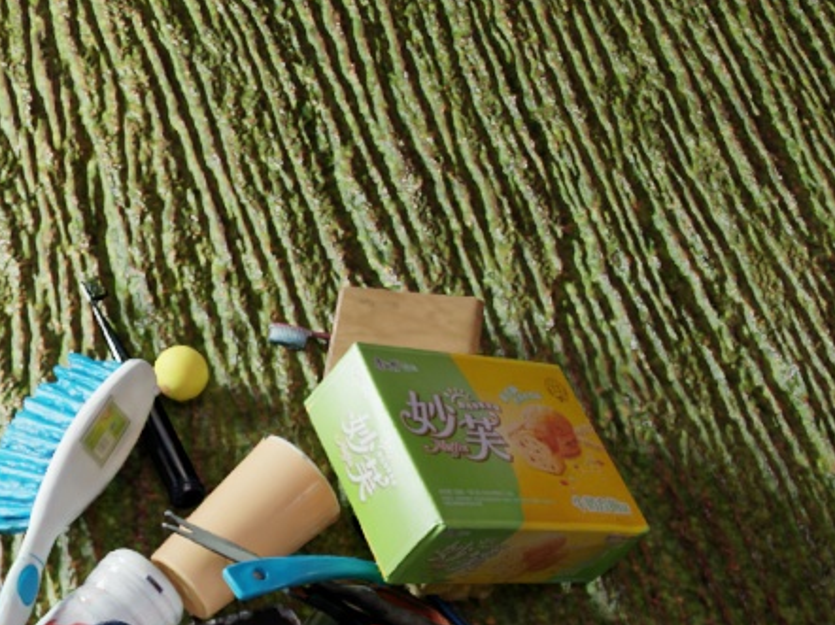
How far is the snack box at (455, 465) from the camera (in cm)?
120.8
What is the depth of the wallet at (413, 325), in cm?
132.1
